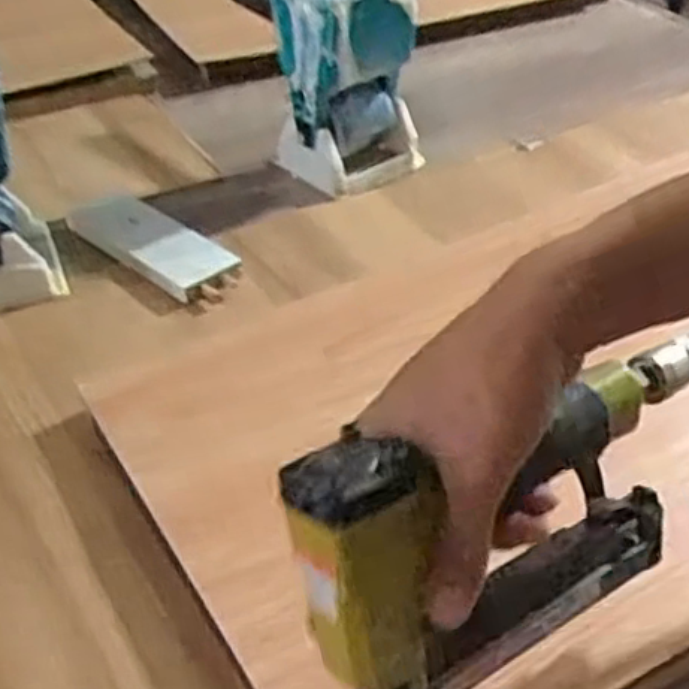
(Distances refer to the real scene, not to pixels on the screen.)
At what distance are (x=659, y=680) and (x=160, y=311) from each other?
45.5 cm

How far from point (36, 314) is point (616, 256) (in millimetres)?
520

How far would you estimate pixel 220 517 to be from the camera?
0.547 m

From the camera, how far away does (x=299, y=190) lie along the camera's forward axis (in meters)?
0.902

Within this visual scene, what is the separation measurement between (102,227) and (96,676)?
1.461ft

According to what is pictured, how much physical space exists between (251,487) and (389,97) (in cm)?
47.4

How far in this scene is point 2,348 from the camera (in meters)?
0.714

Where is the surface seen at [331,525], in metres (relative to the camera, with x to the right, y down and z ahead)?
(-0.005, 0.062, 0.324)

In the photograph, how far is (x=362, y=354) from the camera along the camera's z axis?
0.669m

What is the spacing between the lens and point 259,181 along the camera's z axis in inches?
35.83

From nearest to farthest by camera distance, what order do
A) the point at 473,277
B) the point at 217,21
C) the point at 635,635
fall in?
the point at 635,635 < the point at 473,277 < the point at 217,21

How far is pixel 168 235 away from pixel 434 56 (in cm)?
47.0

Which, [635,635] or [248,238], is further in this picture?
[248,238]

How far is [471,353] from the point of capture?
0.347 metres

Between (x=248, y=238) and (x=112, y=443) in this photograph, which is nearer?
(x=112, y=443)

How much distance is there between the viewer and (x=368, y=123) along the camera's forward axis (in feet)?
2.979

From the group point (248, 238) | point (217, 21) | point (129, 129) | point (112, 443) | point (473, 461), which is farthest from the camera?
point (217, 21)

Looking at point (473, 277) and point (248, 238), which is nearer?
point (473, 277)

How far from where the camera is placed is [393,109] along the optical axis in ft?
3.010

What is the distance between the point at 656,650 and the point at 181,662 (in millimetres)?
247

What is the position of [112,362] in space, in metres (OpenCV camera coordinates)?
(-0.167, 0.013, 0.691)

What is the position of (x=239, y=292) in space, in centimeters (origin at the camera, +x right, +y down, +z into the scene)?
(-8.2, -4.1, 75.9)

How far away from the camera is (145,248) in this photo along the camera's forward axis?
2.550ft
